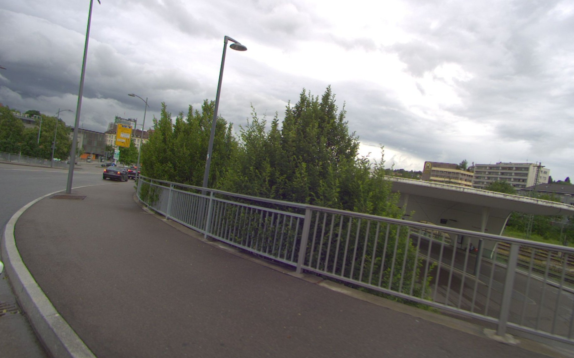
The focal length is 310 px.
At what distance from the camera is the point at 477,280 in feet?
90.4

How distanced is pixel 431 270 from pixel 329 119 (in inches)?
1111

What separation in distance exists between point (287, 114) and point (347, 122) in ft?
4.85

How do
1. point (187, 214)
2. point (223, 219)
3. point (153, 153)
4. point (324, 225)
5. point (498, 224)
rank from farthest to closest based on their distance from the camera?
point (498, 224) > point (153, 153) > point (187, 214) > point (223, 219) > point (324, 225)

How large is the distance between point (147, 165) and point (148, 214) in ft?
5.37

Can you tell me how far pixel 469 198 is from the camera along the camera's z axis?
72.8ft

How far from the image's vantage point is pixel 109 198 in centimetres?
1283

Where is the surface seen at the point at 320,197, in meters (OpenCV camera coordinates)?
(0.55, 0.28, 4.98)

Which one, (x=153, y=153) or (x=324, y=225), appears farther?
(x=153, y=153)

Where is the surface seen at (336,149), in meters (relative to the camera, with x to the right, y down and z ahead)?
(0.94, -0.53, 5.77)

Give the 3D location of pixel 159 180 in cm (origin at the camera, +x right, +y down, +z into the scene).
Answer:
(-386, 4, 945)

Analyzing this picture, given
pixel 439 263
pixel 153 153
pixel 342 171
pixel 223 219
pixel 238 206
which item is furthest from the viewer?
pixel 439 263

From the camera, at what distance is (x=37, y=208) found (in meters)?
8.39

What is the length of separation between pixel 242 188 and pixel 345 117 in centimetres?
271

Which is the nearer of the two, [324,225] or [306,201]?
[324,225]

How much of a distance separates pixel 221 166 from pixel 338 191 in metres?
6.23

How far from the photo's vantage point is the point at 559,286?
3023 cm

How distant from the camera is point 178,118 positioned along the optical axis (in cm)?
1018

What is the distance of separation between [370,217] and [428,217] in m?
51.8

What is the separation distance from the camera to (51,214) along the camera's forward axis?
7.62 m

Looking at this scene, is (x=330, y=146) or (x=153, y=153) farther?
(x=153, y=153)

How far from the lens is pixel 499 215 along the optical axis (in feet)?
129

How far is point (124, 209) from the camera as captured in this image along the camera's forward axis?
9.69m
